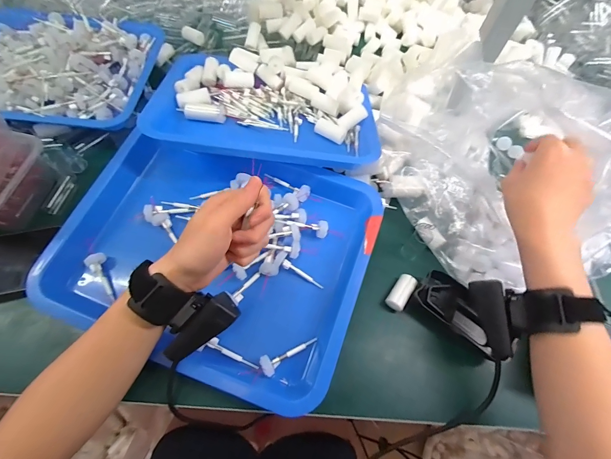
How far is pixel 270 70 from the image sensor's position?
469 millimetres

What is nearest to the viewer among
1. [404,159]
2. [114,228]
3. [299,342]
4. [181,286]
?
[181,286]

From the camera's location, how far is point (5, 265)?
0.360m

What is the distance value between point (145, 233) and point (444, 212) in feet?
1.258

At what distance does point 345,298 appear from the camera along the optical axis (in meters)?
0.333

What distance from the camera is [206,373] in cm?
31.6

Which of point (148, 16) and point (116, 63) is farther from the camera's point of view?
point (148, 16)

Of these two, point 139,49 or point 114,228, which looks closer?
point 114,228

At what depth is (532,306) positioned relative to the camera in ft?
0.899

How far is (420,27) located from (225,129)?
43.3 centimetres

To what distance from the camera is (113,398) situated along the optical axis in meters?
0.288

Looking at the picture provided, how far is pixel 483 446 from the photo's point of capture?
83.0 centimetres

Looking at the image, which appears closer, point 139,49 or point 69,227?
point 69,227

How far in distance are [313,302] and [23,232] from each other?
0.357 m

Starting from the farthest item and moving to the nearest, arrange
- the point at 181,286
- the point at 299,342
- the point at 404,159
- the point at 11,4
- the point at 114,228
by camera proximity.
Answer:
1. the point at 11,4
2. the point at 404,159
3. the point at 114,228
4. the point at 299,342
5. the point at 181,286

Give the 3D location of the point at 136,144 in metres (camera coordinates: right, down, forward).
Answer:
(-0.215, -0.108, 0.401)

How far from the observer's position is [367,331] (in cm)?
36.6

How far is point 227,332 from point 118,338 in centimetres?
10.5

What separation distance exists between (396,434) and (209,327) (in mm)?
872

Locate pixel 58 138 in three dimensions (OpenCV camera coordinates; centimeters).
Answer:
(-34.4, -12.7, 43.8)

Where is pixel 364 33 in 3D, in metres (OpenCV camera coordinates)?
(0.111, -0.369, 0.594)

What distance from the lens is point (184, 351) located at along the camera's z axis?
288mm

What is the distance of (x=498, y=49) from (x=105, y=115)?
52.3 cm
